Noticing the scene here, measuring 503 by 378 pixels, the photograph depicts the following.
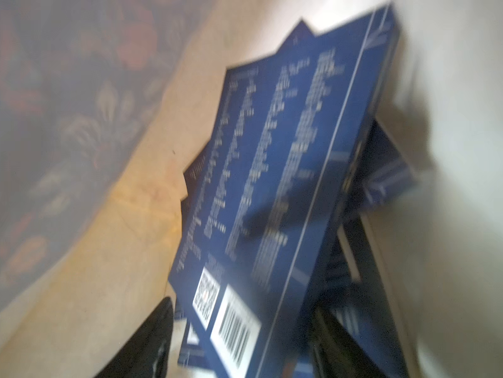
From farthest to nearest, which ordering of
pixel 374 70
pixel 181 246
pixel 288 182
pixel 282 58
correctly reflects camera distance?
pixel 181 246 > pixel 282 58 > pixel 288 182 > pixel 374 70

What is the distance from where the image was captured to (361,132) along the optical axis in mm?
82

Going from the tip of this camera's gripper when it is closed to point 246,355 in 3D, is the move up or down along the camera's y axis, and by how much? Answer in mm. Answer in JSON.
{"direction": "down", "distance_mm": 19}

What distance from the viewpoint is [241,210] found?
0.395ft

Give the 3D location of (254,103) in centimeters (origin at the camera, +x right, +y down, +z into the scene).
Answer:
(0.2, -5.1, 13.5)

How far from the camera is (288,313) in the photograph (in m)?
0.09

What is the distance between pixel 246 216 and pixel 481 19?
114mm

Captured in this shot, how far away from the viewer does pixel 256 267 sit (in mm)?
102

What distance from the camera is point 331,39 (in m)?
0.10

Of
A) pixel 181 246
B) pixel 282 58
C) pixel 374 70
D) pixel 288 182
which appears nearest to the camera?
pixel 374 70

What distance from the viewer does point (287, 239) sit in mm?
94

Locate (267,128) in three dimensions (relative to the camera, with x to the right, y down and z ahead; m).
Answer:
(0.009, -0.032, 0.122)

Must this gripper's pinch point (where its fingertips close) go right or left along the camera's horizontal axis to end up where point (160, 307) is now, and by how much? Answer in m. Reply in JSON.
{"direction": "left", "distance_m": 0.032}

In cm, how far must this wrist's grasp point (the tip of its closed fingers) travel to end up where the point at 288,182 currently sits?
5.7

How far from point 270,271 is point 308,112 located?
0.233ft

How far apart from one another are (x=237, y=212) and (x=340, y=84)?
0.255ft

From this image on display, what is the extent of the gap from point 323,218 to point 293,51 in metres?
0.09

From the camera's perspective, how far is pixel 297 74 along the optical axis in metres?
0.11

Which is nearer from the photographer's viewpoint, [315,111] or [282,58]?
[315,111]

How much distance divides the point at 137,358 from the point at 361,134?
0.336 ft

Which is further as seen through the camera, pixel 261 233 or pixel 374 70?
pixel 261 233

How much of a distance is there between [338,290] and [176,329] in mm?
170

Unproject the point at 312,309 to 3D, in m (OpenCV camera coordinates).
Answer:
(0.024, 0.045, 0.087)

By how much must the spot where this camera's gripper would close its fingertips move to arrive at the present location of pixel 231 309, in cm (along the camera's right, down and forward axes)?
(-0.6, 0.7, 1.0)

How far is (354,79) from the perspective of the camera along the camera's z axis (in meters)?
0.09

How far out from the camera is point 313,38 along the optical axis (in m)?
0.11
